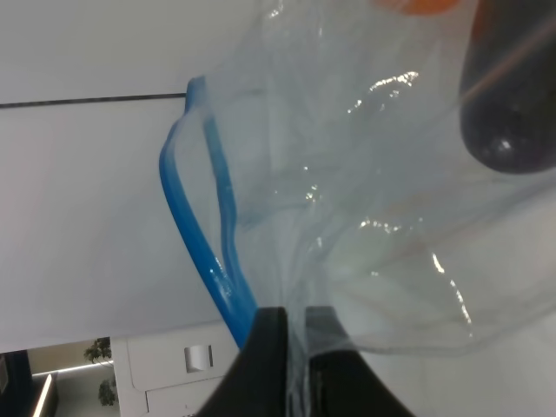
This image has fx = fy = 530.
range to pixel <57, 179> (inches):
25.2
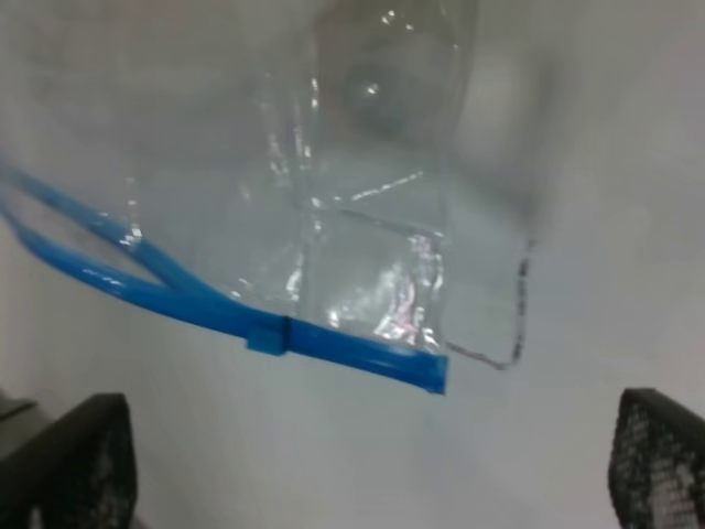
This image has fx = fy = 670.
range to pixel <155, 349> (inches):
12.1
